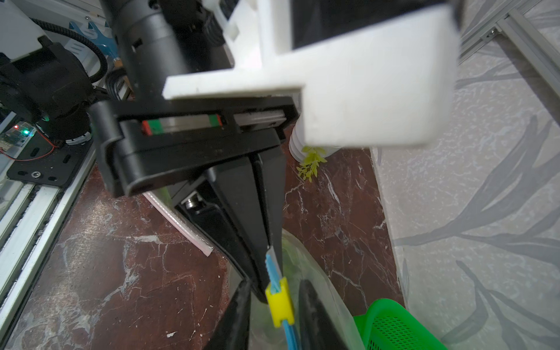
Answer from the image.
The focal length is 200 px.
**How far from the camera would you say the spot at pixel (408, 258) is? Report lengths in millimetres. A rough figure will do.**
538 mm

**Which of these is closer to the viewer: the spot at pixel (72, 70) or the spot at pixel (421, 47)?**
The spot at pixel (421, 47)

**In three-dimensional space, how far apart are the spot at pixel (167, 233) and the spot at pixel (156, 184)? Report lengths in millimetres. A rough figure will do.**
321 mm

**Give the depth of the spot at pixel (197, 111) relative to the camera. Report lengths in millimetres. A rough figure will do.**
83 mm

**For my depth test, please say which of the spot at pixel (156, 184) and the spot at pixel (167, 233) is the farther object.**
The spot at pixel (167, 233)

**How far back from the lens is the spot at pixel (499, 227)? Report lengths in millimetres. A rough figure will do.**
393 mm

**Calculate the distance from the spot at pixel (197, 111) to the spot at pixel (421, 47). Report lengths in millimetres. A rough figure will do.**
76 mm

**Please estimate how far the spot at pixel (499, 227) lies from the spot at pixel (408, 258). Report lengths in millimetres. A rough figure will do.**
203 mm

